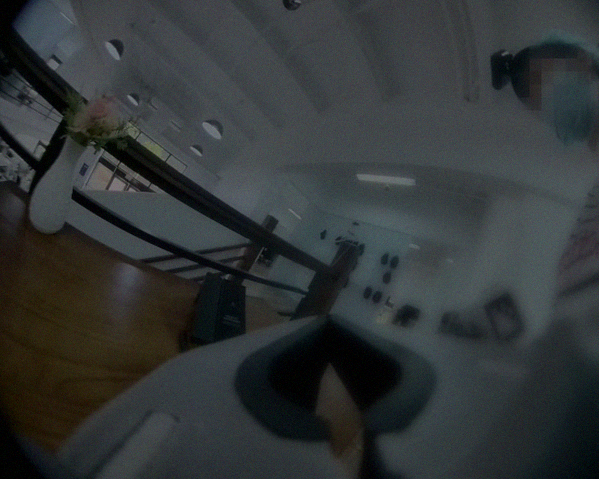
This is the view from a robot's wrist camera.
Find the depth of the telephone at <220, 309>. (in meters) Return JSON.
{"answer_m": 0.38}
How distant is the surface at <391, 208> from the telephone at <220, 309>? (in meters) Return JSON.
{"answer_m": 3.94}
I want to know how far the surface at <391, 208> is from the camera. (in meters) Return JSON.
{"answer_m": 3.43}
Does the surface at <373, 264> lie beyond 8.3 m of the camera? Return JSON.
{"answer": false}
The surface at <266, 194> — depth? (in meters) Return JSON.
{"answer_m": 3.80}
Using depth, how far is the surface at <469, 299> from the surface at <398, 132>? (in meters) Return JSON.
{"answer_m": 2.71}
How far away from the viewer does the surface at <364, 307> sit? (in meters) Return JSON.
{"answer_m": 3.12}
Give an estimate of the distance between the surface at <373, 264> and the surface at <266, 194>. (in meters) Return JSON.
{"answer_m": 2.96}
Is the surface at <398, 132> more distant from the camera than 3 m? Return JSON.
{"answer": false}
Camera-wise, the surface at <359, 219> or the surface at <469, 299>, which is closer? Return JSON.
{"answer": "surface at <469, 299>"}
